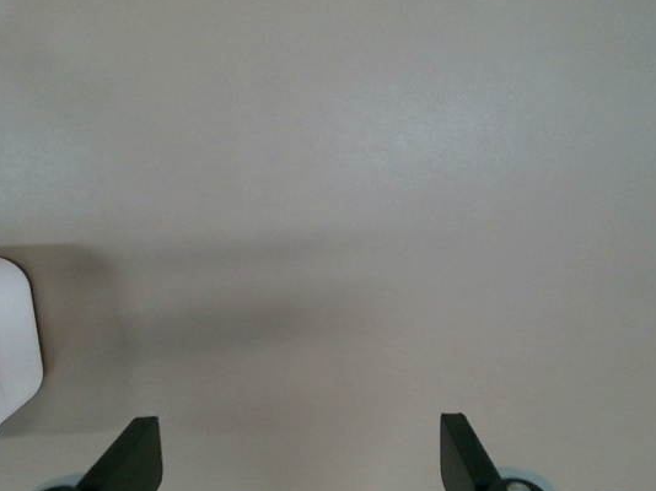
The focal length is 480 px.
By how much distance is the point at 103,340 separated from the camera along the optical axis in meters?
0.621

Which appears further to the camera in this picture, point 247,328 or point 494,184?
point 247,328

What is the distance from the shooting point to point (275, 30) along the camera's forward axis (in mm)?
559

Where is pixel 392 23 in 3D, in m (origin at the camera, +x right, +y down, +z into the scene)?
(0.075, -0.258, 0.552)

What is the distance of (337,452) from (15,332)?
425mm

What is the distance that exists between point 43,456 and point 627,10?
0.928 m

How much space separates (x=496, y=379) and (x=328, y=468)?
0.252 m

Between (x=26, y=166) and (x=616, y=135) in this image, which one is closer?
(x=616, y=135)

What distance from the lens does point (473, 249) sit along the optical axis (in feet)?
1.915

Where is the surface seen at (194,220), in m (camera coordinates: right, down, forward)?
(-0.166, -0.031, 0.594)

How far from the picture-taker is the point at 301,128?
0.573 m

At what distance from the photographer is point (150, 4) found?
560 millimetres

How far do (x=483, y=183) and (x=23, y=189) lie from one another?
57.1 centimetres

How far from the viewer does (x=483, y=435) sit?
2.019 feet

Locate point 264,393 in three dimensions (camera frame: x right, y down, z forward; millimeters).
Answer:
(-83, 194, 621)

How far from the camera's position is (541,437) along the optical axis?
613 mm

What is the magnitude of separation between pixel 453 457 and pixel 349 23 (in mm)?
527

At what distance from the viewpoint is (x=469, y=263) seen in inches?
23.07

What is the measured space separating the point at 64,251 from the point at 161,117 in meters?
0.213

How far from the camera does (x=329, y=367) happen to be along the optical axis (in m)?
0.612
